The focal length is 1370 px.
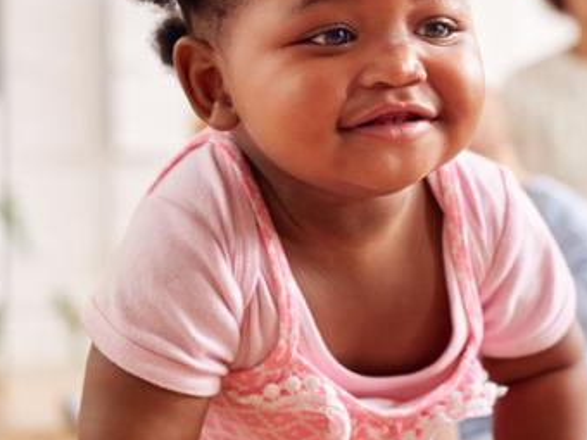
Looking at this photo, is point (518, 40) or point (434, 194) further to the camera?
point (518, 40)

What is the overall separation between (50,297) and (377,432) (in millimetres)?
3374

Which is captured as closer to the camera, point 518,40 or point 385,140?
point 385,140

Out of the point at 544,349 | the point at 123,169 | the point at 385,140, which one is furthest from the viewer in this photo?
the point at 123,169

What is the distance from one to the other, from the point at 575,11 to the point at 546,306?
1.69m

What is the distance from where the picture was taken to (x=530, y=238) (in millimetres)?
951

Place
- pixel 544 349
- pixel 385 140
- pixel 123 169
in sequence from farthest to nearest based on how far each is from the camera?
pixel 123 169
pixel 544 349
pixel 385 140

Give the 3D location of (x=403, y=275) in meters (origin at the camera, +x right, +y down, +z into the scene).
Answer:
(0.07, 0.04, 0.92)

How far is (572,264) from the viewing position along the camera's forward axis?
1.53m

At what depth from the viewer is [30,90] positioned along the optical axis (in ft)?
13.8

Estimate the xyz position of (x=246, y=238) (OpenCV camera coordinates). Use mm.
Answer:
(-29, 12, 856)

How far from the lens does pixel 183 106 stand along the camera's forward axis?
13.5 feet

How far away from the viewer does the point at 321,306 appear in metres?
0.90

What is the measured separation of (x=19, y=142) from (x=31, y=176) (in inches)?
4.3

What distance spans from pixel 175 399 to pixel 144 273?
0.08 meters

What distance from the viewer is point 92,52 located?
4.25m

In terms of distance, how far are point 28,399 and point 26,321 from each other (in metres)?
1.32

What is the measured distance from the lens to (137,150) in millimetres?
4220

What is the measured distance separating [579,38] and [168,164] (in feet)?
5.76

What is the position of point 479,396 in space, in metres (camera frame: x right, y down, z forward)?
(0.12, 0.12, 0.91)

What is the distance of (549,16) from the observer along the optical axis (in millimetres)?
4438

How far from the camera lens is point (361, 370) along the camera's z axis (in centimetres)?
93

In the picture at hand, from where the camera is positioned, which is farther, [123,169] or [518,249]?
[123,169]
